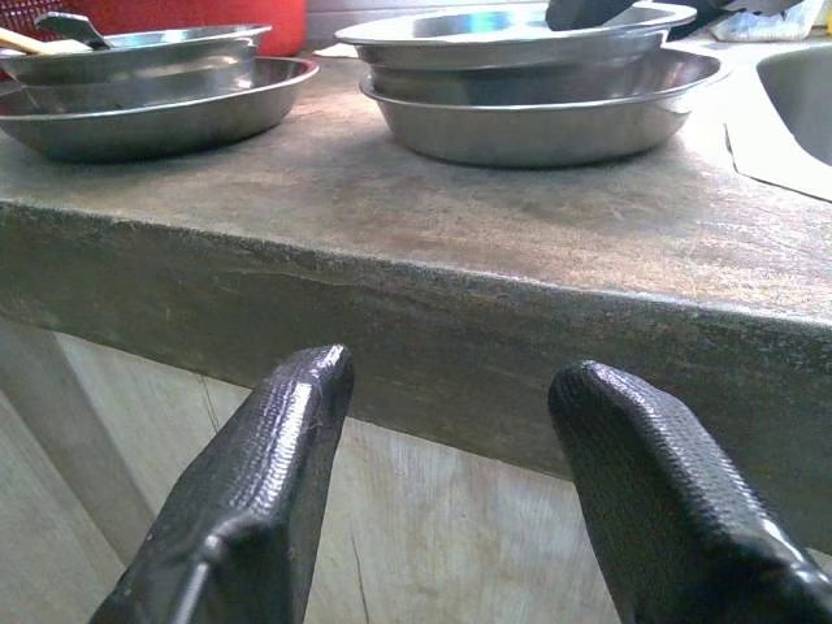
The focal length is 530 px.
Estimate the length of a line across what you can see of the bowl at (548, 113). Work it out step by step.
Physical size ≈ 13.0 cm
Edge pixels: (390, 128), (697, 99)
Size in the image = √((697 - 390)² + (128 - 99)²) = 308 px
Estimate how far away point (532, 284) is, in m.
0.143
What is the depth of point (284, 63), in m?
0.355
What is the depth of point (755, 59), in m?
0.413
